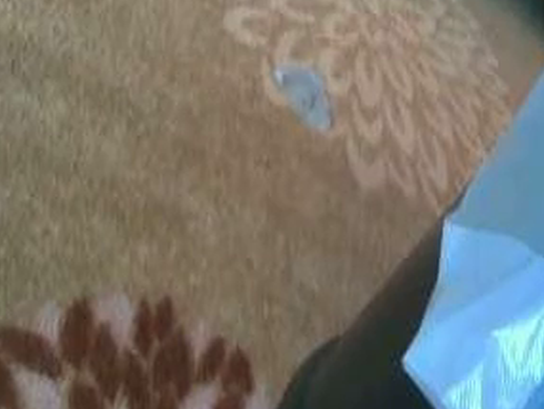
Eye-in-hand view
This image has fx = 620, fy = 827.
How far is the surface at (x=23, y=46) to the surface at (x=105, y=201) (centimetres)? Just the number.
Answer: 9.5
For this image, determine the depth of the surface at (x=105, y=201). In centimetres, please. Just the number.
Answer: 41.9
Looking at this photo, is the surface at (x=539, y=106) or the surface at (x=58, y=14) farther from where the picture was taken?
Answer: surface at (x=58, y=14)
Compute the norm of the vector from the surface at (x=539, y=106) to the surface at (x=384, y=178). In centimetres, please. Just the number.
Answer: 32.7
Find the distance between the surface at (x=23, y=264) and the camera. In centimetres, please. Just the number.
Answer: 37.6
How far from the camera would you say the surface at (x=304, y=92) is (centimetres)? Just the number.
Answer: 56.6
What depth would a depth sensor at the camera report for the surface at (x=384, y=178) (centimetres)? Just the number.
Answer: 56.9
